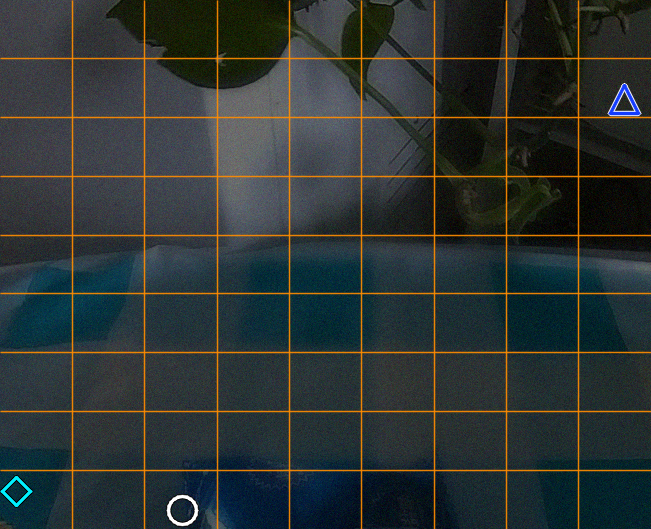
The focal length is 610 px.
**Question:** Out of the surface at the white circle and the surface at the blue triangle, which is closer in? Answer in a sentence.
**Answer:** That would be the surface at the white circle.

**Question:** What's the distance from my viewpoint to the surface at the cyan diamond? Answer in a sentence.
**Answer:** It's about 19.0 centimetres away.

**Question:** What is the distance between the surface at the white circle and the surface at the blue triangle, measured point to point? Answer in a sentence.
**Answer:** It comes to 42.8 centimetres.

